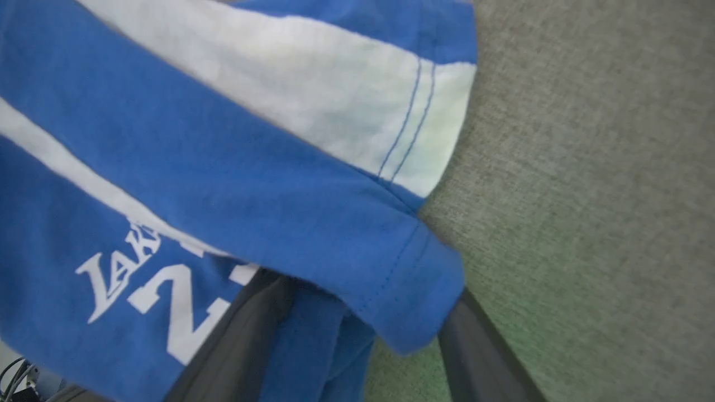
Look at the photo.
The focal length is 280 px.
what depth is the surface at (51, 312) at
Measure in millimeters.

I'd say 85 mm.

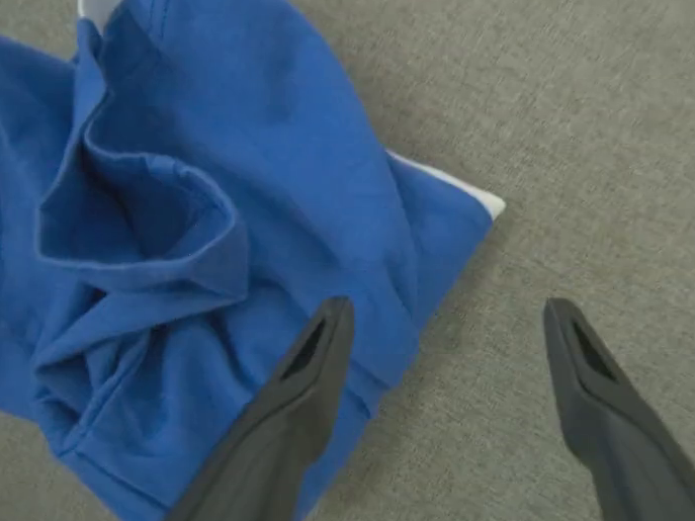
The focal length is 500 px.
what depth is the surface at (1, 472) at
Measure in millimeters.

I'd say 242 mm.

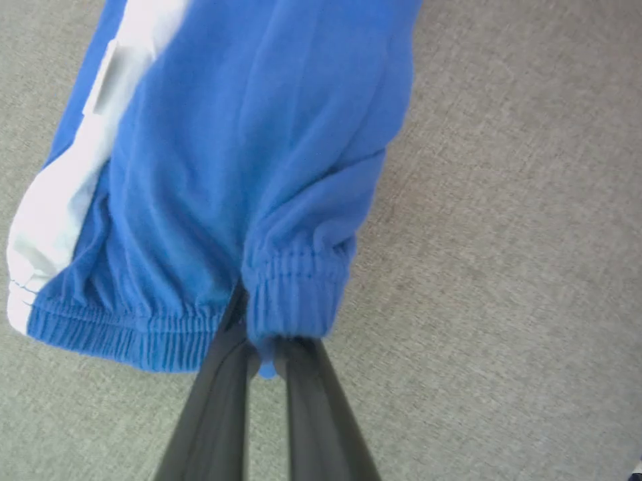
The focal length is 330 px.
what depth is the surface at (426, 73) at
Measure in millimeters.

I'd say 150 mm.

